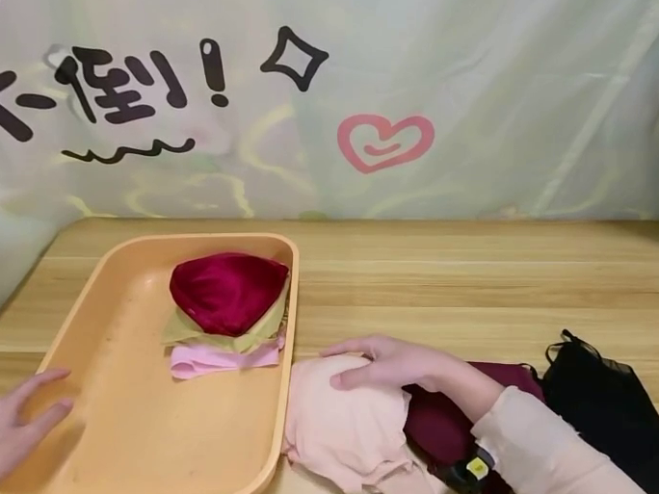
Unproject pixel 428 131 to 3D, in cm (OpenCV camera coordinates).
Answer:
(12.3, -15.9, 55.6)

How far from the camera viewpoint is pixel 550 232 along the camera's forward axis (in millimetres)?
680

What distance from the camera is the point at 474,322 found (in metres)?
0.555

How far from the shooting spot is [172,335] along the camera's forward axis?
540 mm

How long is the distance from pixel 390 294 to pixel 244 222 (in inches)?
11.10

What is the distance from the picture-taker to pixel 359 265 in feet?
2.139

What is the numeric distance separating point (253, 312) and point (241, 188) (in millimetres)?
241

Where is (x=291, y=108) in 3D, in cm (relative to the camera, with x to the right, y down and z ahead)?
(-4.4, -18.1, 54.1)

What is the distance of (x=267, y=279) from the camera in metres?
0.554

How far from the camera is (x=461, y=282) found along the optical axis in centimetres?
60.8

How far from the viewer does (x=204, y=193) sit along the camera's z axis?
2.262ft

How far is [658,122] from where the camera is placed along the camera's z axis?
1.750ft

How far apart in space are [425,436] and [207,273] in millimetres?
308

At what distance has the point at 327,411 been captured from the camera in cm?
42.0

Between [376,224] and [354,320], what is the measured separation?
8.24 inches

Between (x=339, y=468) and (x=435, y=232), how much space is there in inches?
16.11

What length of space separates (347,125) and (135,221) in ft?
1.391

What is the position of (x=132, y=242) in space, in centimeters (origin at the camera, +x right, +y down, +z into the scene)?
(-25.7, -0.6, 61.7)

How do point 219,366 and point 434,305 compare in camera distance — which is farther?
point 434,305
